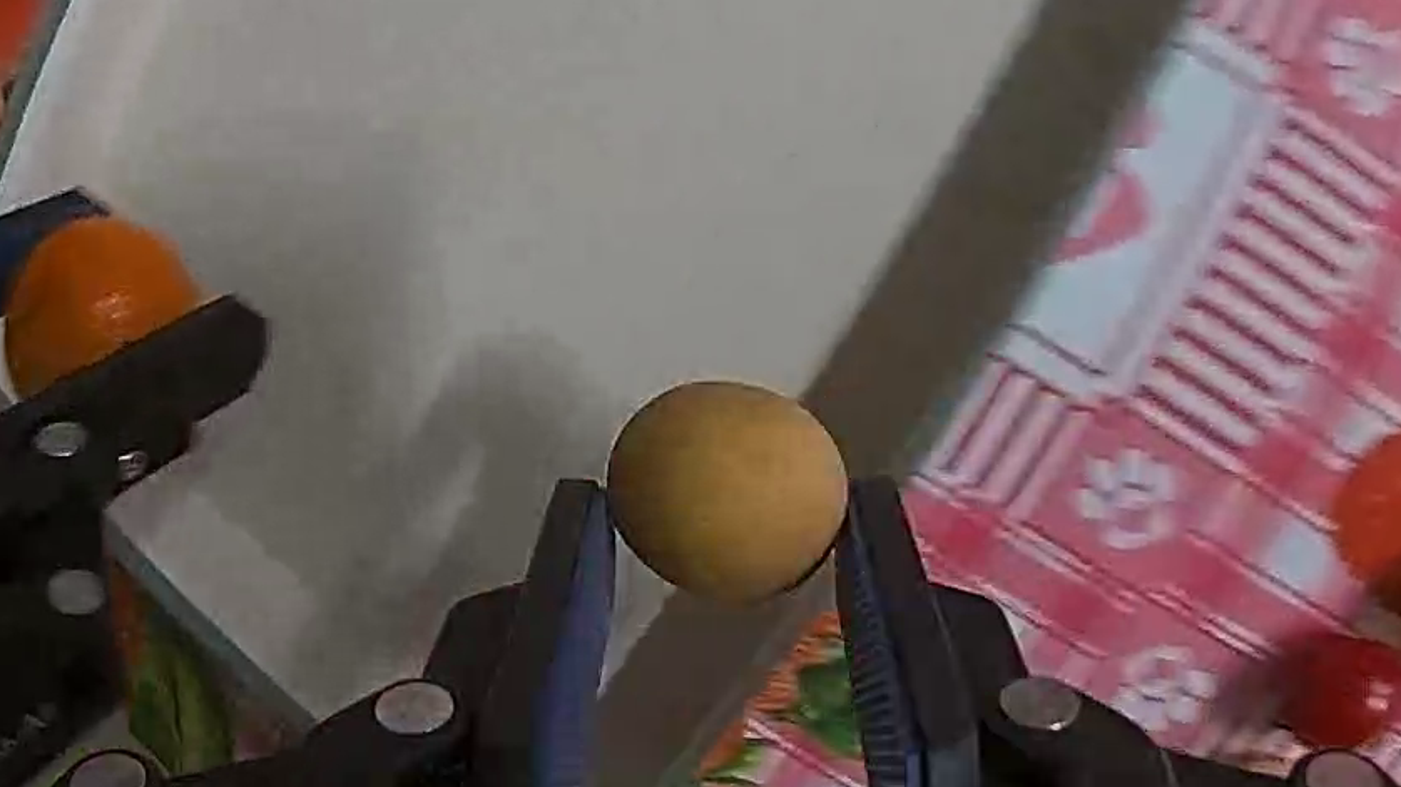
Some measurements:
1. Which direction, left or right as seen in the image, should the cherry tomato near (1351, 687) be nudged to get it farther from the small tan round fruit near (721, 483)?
Right.
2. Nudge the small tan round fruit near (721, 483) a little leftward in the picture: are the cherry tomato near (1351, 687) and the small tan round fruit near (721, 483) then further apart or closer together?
Further apart.
